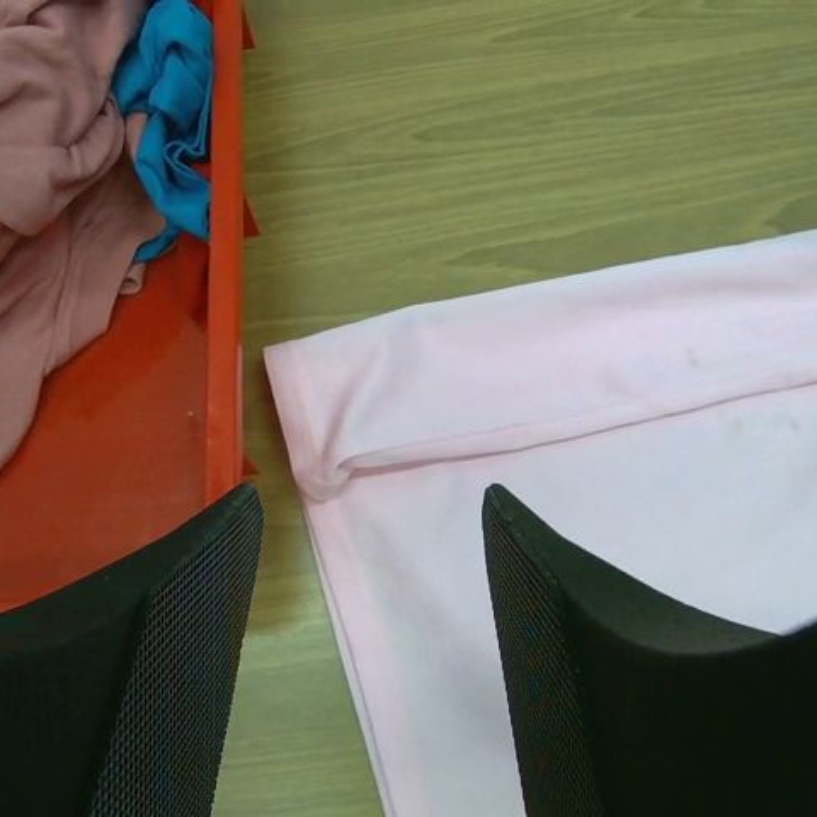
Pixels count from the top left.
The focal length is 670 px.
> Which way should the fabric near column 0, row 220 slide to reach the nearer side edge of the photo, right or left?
left
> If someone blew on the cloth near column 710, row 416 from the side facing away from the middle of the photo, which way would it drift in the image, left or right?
left
